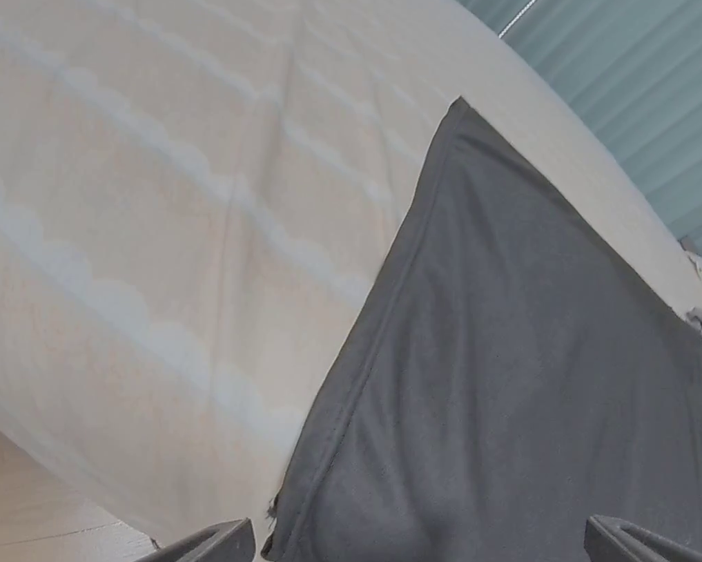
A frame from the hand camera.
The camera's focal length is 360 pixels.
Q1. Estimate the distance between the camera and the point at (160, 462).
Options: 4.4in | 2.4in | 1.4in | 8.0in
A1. 4.4in

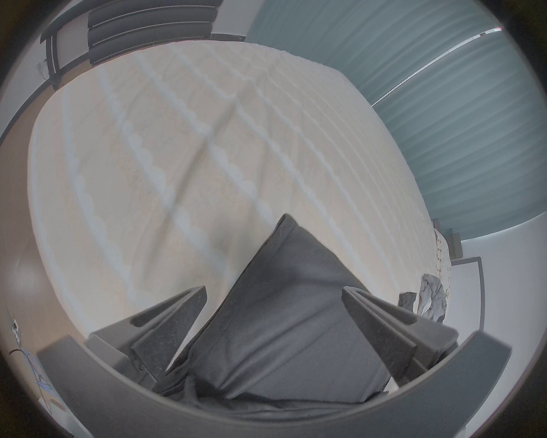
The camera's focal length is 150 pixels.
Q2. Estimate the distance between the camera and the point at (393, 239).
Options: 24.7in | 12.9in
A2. 12.9in

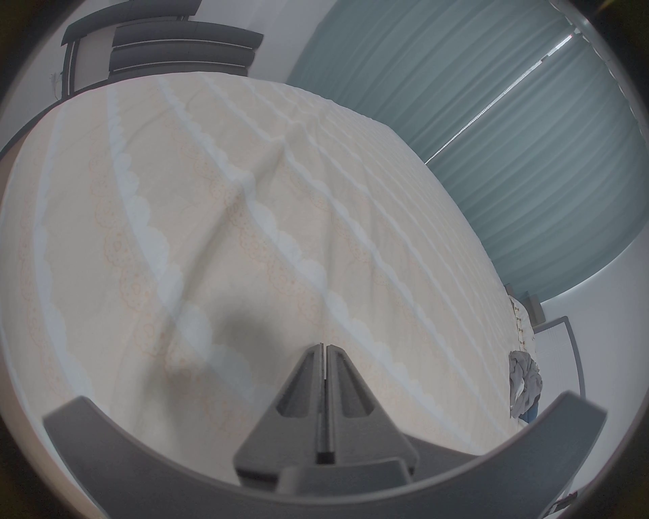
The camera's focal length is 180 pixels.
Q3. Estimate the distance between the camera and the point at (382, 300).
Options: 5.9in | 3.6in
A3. 5.9in

